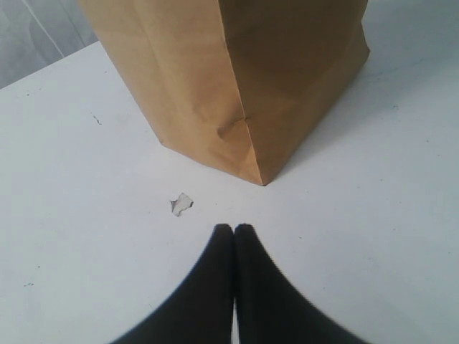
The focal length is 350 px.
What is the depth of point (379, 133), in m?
0.322
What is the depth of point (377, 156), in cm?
30.4
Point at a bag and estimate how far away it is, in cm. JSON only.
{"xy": [237, 79], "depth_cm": 22.8}
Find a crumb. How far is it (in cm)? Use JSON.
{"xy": [181, 205], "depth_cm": 32.1}
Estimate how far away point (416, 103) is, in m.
0.337
